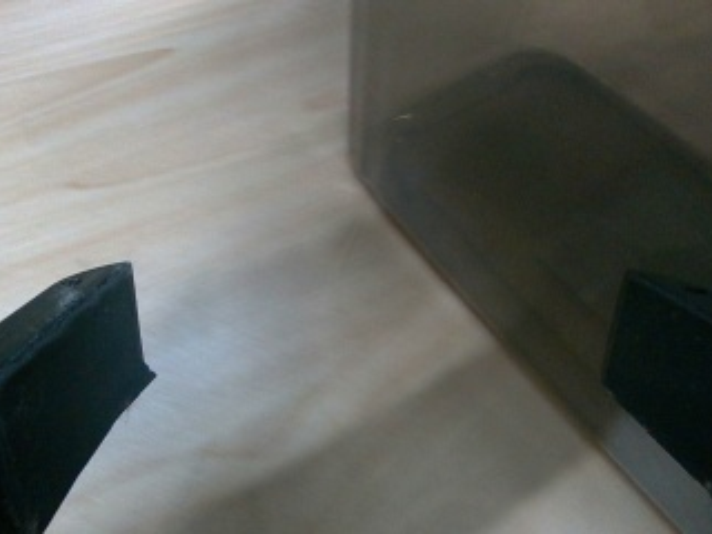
nearer the camera? point (70, 397) or point (483, 414) -> point (70, 397)
How far back from the lens is point (161, 30) in centimeters? Leave out the unit. -> 20.4
Calculate the distance from point (161, 30) to point (348, 323). Measure in centimeters. Leave out the unit. -> 15.5
How far does the camera sit from point (348, 323) in centimeters? Leave out the unit. -> 15.1
camera to point (472, 397) distance pls
Measure in centimeters. Leave out the unit. -> 14.6
Given point (301, 208) and point (368, 81), return the one farther from the camera. -> point (368, 81)
Find the distance between point (472, 397) and point (301, 208). Measure in centimeters. Leave out the unit. -> 8.4
